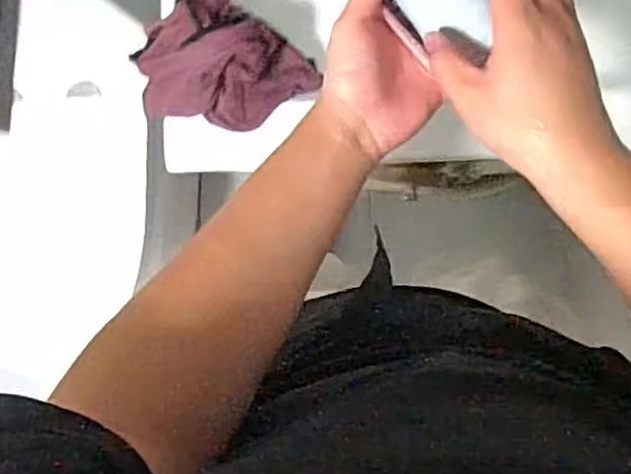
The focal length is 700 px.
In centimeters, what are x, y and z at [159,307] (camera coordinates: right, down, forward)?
(-8.9, 4.0, 39.5)

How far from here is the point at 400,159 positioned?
738mm

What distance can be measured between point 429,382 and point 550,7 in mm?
241

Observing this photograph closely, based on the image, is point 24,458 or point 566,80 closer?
point 24,458

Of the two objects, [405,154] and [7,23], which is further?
[405,154]

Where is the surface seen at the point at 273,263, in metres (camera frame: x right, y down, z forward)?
(-0.026, 0.015, 0.422)

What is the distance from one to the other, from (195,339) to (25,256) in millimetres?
919

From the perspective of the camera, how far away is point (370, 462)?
0.39 metres

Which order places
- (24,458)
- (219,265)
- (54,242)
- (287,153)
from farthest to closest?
(54,242) > (287,153) > (219,265) > (24,458)

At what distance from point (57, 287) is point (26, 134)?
278mm

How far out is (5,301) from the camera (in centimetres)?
119.3

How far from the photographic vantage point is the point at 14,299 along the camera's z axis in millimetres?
1198

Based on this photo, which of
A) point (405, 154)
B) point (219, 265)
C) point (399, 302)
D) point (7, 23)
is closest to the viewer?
point (7, 23)

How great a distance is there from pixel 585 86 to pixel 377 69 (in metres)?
0.14

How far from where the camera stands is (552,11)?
0.43 m

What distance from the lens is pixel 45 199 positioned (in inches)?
46.46

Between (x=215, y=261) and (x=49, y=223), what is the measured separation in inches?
34.66

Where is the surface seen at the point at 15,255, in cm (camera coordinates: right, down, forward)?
(-51.7, 3.2, 118.6)

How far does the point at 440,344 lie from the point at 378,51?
20.6 cm

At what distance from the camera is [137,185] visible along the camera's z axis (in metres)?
1.19

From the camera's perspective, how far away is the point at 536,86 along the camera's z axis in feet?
1.37

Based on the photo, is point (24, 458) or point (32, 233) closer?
point (24, 458)

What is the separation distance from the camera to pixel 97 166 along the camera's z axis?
1.18 m
